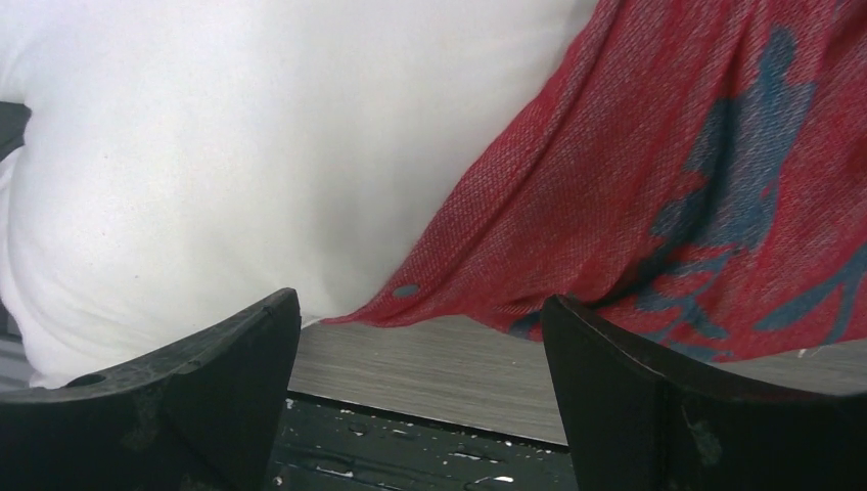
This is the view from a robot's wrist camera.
the pillow seen at (204, 153) distance from fingertips	110 millimeters
